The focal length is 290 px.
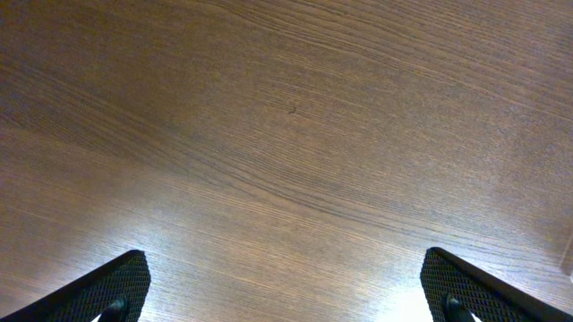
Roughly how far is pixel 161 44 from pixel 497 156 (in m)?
0.36

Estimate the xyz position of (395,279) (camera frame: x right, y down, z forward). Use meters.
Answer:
(0.122, 0.133, 0.327)

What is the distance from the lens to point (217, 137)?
1.014ft

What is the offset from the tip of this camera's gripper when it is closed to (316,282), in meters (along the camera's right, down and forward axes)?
(0.034, 0.105, 0.238)

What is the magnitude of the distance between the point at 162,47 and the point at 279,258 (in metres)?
0.26

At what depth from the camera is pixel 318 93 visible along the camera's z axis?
0.29 m

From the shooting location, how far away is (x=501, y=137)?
0.957ft

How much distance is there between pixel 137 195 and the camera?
32.7 cm

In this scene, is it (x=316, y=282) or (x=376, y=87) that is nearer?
(x=376, y=87)

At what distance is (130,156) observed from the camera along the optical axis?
1.046ft

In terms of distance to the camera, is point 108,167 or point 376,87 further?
point 108,167

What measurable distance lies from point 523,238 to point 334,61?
27.7 centimetres

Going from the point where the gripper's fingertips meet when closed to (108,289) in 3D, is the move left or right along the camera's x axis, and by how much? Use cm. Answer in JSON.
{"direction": "left", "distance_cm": 4.6}

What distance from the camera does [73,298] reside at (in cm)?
6.4

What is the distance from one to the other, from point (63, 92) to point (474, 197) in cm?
45.3

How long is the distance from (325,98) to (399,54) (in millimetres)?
83

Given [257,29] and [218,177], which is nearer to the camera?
[257,29]

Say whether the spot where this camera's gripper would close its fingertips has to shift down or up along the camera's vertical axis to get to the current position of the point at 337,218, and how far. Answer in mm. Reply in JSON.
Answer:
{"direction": "down", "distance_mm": 28}

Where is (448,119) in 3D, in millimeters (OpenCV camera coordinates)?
(162, -43, 291)

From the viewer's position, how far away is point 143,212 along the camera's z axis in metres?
0.33

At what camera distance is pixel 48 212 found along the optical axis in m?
0.34

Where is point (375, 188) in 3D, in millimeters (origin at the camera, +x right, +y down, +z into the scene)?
(93, 28, 309)

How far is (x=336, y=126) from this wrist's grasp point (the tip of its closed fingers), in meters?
0.22

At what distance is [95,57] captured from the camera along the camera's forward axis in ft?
0.99

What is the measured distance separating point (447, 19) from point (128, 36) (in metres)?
0.32
